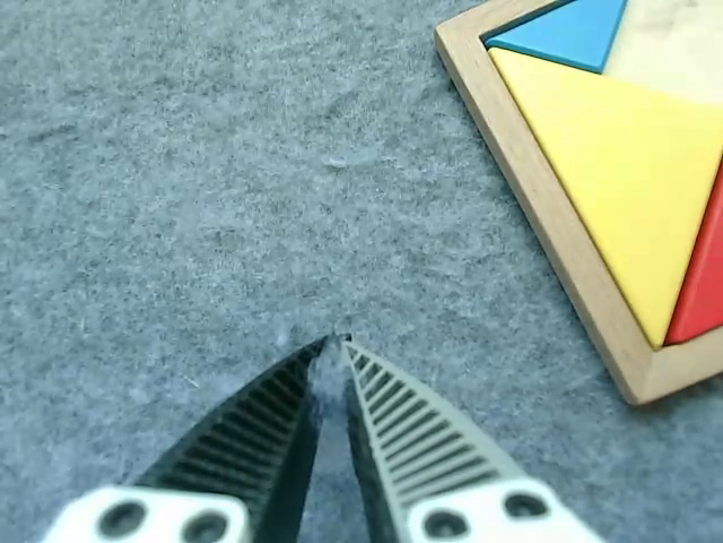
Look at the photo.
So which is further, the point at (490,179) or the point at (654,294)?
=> point at (490,179)
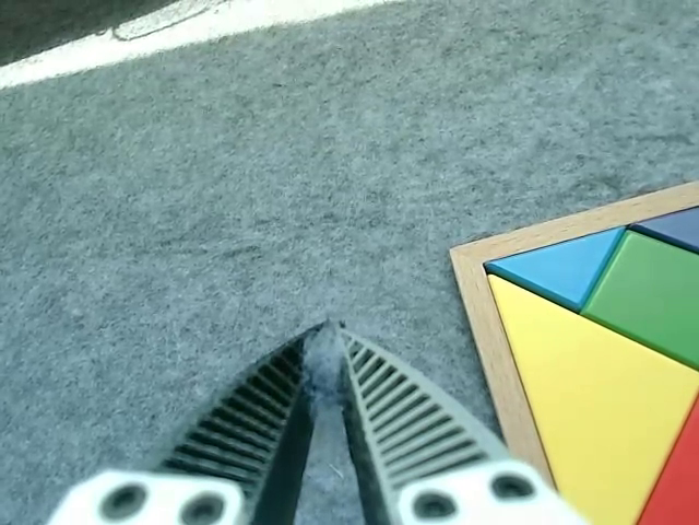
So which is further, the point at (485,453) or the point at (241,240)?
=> point at (241,240)
